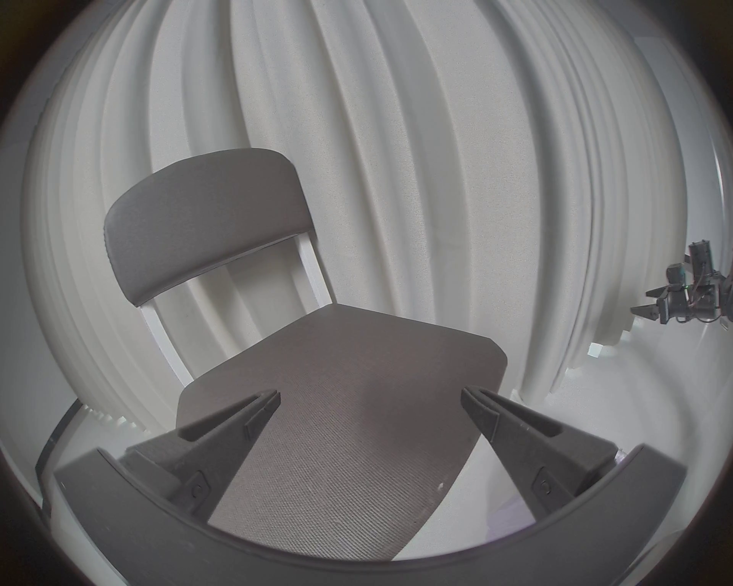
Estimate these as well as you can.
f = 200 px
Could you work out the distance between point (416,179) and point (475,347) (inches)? 9 inches.
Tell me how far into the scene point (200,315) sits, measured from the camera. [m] 0.40 meters.
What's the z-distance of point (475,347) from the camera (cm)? 21 centimeters.
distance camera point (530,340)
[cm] 43 centimeters.
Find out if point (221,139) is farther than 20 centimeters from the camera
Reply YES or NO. YES.
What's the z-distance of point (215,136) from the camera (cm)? 27 centimeters.
